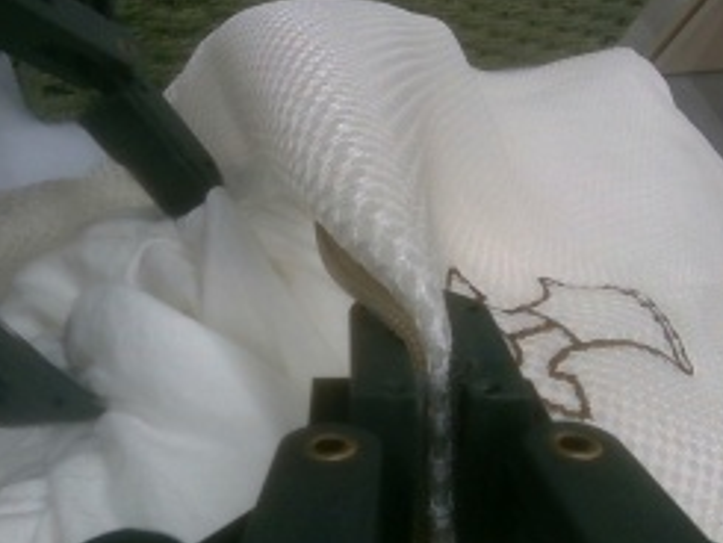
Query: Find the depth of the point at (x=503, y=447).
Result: 76 millimeters.
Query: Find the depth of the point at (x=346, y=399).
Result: 85 millimeters.
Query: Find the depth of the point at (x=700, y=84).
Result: 1513 millimeters.
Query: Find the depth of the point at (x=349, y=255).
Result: 98 millimeters.
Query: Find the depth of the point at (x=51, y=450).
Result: 174 millimeters.
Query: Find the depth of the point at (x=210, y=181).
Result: 191 millimeters.
